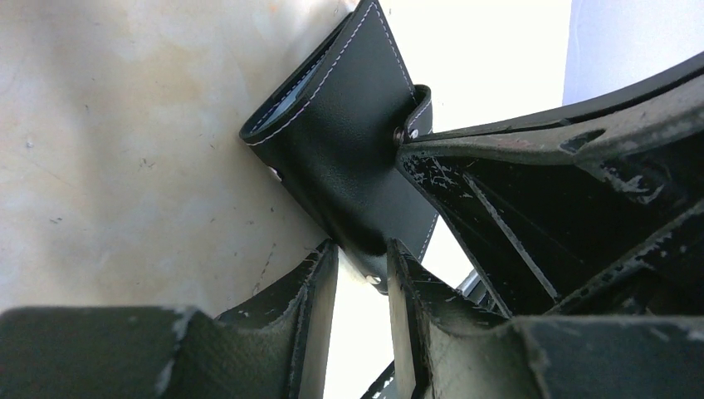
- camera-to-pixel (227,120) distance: 109 millimetres
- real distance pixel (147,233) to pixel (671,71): 138 millimetres
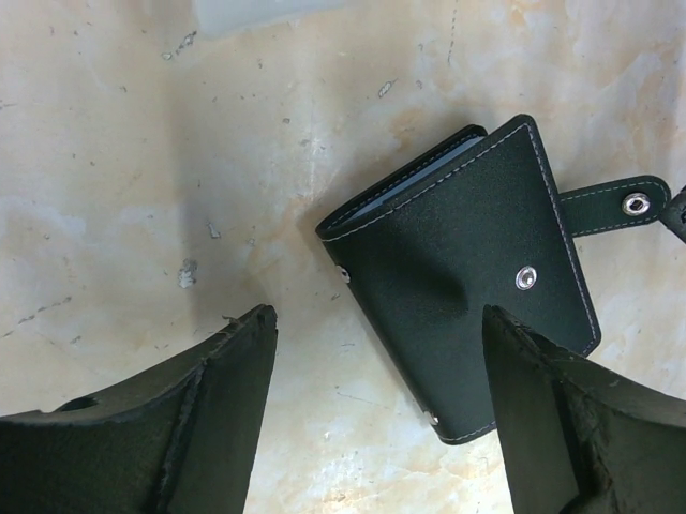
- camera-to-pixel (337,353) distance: 169 millimetres
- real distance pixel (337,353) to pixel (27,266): 97 millimetres
